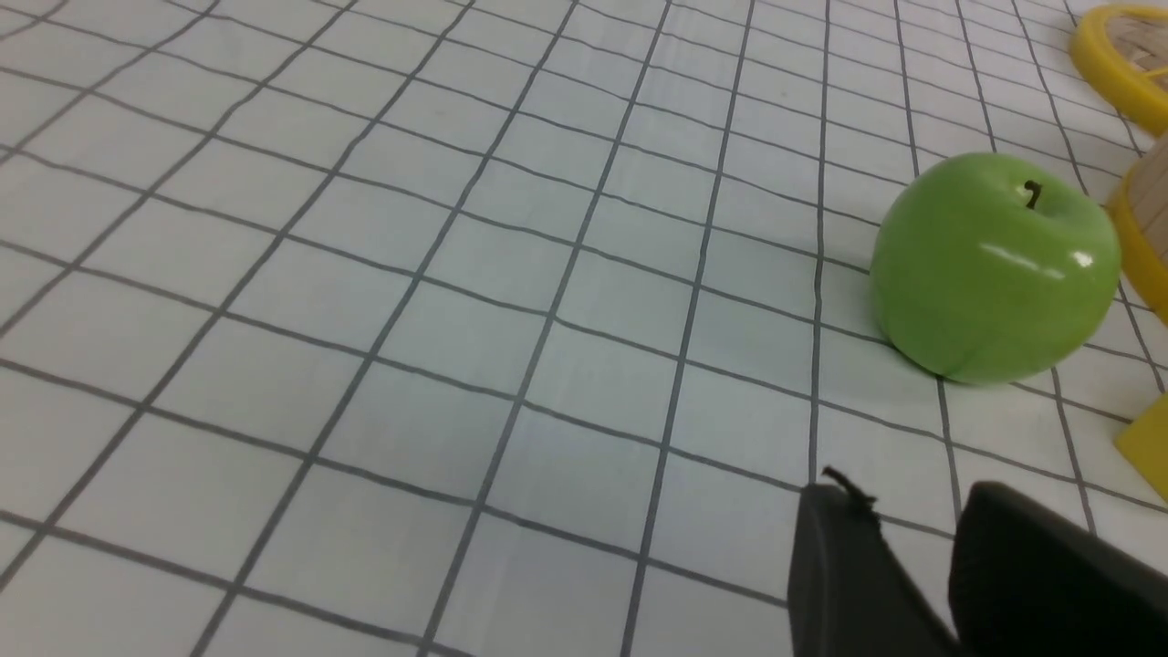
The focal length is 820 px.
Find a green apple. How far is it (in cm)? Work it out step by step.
Pixel: (995, 258)
Edges: (934, 373), (1047, 173)
Size in pixels = √((1047 − 934)² + (373 − 173)²) = 230 px
Physical size ≈ 7.7 cm
Depth = focal length × physical size / size in pixels = 820 × 7.7 / 230 = 27.5 cm
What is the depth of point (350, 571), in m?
0.211
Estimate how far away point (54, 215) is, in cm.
27.1
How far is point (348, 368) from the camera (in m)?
0.253
